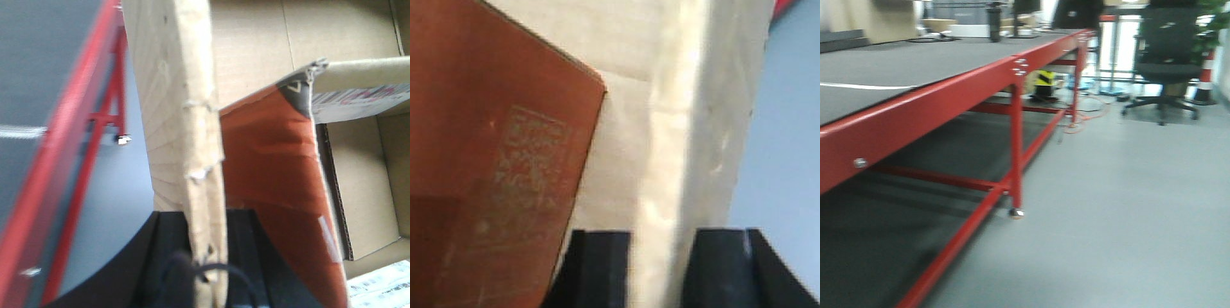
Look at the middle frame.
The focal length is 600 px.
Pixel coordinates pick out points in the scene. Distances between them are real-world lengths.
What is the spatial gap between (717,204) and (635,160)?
133mm

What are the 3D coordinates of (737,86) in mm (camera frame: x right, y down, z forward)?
(31, -17, 150)

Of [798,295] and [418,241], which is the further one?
[418,241]

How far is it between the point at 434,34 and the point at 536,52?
58mm

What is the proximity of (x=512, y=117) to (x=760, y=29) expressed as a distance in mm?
89

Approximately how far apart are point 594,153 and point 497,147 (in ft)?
0.256

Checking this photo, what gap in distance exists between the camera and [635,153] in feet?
0.898

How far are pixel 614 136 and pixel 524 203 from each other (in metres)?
0.060

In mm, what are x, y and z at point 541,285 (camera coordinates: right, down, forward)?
(-32, 57, 270)

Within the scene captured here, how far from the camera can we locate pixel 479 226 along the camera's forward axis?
0.210 meters

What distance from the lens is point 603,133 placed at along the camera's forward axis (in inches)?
10.86

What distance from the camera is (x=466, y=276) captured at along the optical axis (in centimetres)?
21.1

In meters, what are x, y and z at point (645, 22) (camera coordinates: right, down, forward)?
(0.014, -0.061, 0.272)

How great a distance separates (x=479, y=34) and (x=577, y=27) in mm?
103

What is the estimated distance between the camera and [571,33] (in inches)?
10.92

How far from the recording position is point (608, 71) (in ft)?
0.903

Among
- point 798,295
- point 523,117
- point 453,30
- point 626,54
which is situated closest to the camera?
point 798,295

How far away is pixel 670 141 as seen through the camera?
0.103 metres

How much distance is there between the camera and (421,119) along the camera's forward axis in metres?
0.162

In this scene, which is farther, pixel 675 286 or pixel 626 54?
pixel 626 54

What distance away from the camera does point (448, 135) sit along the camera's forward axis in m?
0.174

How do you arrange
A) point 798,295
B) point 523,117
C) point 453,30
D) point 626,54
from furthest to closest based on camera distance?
point 626,54 > point 523,117 > point 453,30 > point 798,295
